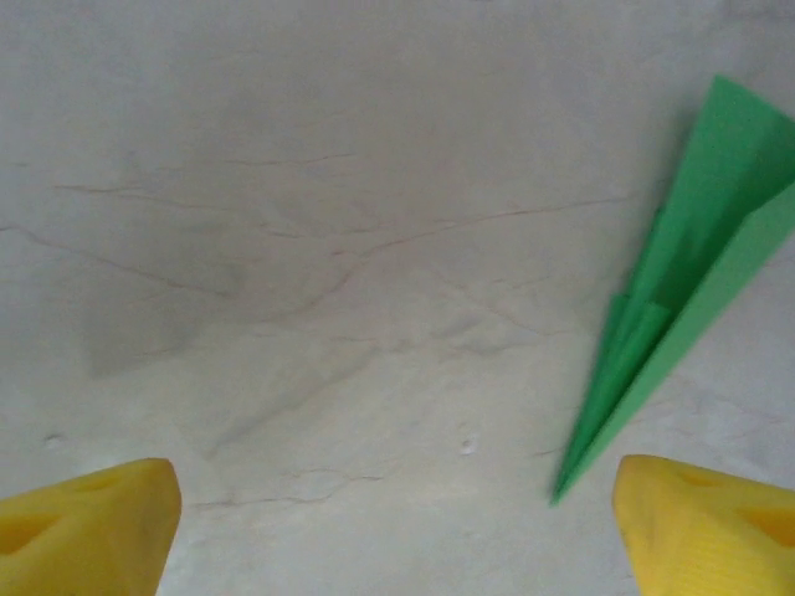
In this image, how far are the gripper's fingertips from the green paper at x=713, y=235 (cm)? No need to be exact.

20

